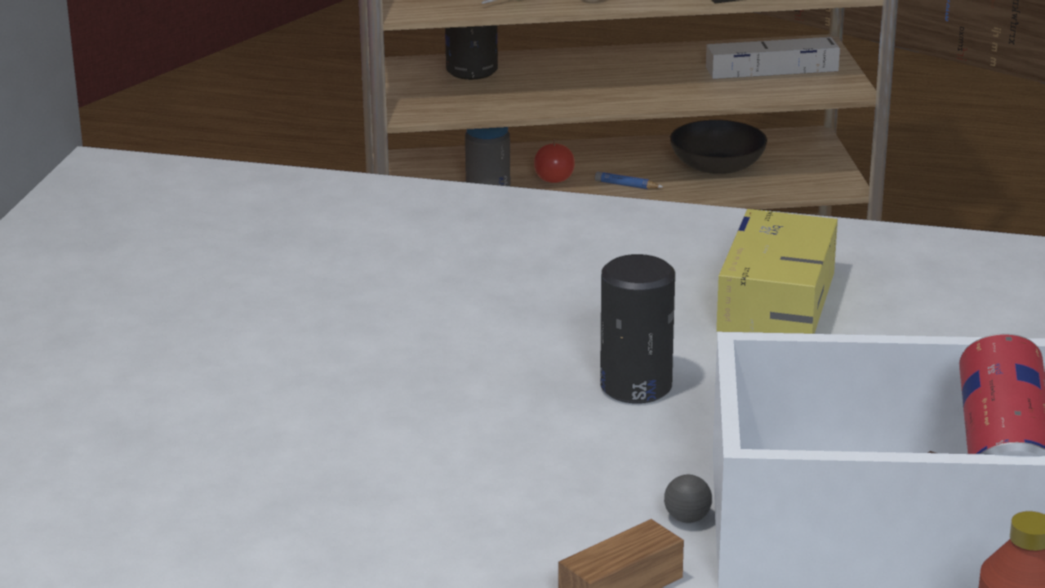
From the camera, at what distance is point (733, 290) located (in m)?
2.050

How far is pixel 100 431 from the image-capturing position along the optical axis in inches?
75.63

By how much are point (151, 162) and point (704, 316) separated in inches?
27.62

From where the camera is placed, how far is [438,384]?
1991 millimetres

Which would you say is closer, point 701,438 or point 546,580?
point 546,580

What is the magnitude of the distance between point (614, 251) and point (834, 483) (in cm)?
62.6

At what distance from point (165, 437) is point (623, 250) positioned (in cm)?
55.5

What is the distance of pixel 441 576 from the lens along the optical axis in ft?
5.644

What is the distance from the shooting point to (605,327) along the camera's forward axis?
193.7 centimetres

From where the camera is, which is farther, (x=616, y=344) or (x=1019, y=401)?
(x=616, y=344)

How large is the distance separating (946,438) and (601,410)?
0.308m

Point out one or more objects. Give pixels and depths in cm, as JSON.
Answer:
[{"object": "can", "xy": [1003, 396], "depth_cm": 167.7}, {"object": "ball", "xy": [687, 498], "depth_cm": 176.1}]

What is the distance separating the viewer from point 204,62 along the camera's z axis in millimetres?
4418

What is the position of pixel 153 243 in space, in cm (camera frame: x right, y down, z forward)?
(-38.4, -5.2, 225.5)

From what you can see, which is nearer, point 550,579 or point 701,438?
point 550,579

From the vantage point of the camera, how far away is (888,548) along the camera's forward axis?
5.502 feet

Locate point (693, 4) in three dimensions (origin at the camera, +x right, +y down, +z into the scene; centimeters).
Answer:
(23.2, -39.3, 295.0)

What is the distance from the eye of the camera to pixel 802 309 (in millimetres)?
2040
